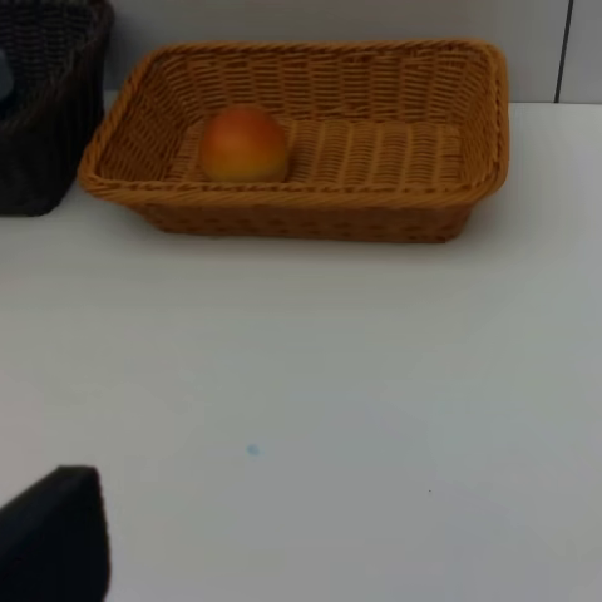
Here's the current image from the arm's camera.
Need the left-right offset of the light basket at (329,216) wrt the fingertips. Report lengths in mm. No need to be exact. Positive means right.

-17

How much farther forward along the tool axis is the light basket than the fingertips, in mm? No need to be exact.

421

